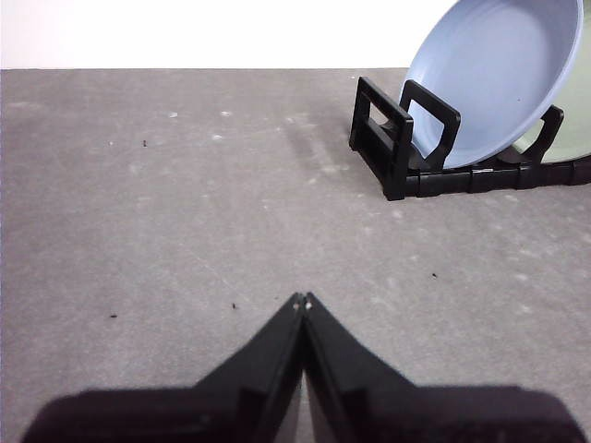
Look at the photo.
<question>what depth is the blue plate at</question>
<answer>39.9 centimetres</answer>
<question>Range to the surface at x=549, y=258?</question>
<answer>33.0 centimetres</answer>
